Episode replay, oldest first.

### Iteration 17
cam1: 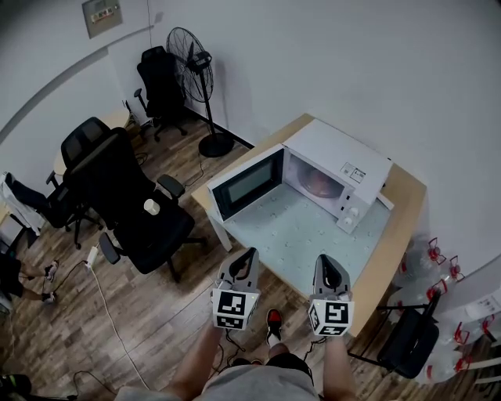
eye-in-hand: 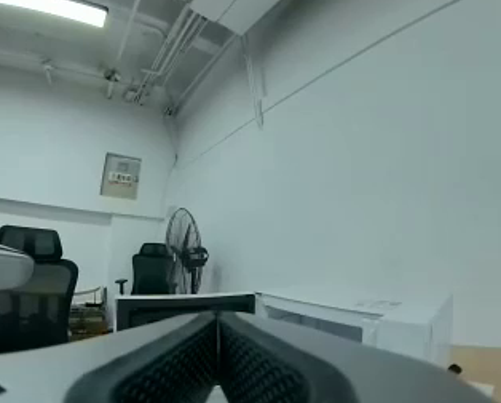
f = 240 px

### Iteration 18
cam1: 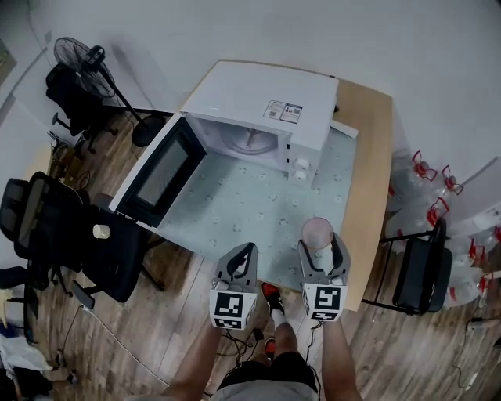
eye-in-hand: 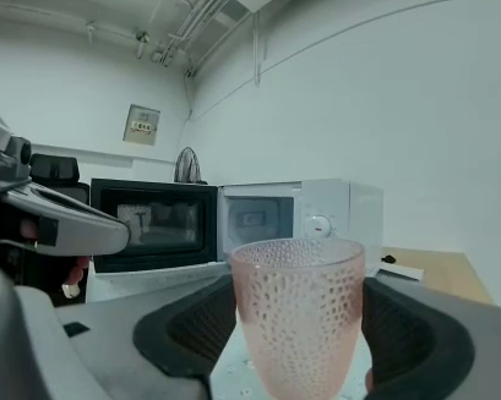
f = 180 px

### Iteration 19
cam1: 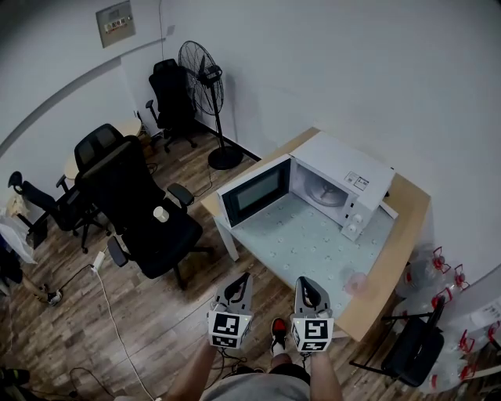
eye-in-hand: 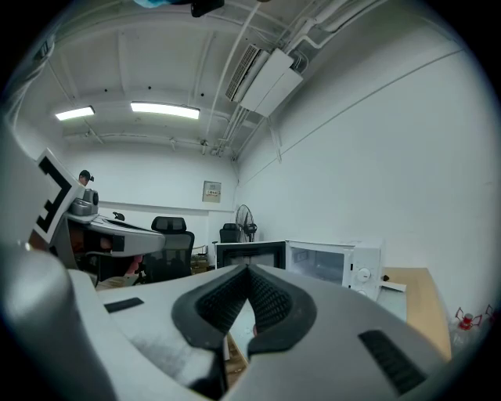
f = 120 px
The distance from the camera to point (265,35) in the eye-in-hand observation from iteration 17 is 6 ft.
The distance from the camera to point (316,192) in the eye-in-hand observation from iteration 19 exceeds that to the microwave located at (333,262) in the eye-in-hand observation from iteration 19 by 2 ft.
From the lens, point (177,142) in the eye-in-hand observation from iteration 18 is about 9 ft away.
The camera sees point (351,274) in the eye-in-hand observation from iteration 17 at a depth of 4 ft.
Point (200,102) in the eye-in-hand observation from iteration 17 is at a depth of 9 ft.
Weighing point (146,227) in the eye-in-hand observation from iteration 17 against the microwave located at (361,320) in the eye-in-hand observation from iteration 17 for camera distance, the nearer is the microwave located at (361,320) in the eye-in-hand observation from iteration 17.
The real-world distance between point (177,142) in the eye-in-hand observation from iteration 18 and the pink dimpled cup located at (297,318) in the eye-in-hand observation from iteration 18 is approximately 10 ft.
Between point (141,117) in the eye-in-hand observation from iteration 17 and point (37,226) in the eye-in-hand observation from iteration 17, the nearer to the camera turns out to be point (37,226) in the eye-in-hand observation from iteration 17.
